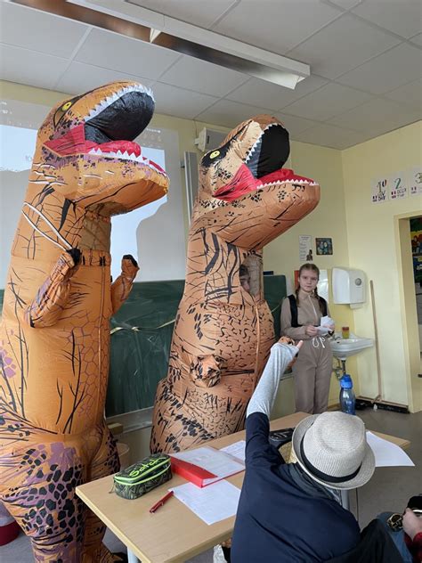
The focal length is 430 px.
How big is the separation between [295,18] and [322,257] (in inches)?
100

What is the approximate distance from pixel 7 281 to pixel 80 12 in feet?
4.55

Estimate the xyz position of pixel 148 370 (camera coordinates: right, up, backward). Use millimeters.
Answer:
(-442, -624, -2998)

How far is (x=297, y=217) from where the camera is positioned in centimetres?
182

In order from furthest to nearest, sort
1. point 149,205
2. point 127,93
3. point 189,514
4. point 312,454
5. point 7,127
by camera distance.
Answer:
point 149,205 > point 7,127 > point 127,93 > point 189,514 > point 312,454

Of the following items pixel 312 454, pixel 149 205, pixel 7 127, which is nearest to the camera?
pixel 312 454

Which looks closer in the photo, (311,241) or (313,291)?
(313,291)

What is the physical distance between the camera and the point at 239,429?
6.36ft

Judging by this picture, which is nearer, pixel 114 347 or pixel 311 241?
pixel 114 347

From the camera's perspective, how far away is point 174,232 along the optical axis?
132 inches

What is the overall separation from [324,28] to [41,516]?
2.73 metres

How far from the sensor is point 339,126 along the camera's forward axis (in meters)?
4.00

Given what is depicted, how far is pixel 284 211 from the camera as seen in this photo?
5.80 feet

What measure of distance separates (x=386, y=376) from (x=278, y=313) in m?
1.54

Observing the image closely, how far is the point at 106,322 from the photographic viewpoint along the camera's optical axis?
5.56ft

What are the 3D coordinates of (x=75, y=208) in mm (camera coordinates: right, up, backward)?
(-498, 266, -1560)

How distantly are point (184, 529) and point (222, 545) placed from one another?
99 centimetres

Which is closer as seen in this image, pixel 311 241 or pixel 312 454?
pixel 312 454

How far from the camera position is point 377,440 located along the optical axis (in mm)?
1782

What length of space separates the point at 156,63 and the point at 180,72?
188mm

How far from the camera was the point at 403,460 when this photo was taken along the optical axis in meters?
1.58

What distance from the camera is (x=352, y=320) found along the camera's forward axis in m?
4.64

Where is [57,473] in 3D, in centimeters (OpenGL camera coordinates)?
(-52, -65, -145)
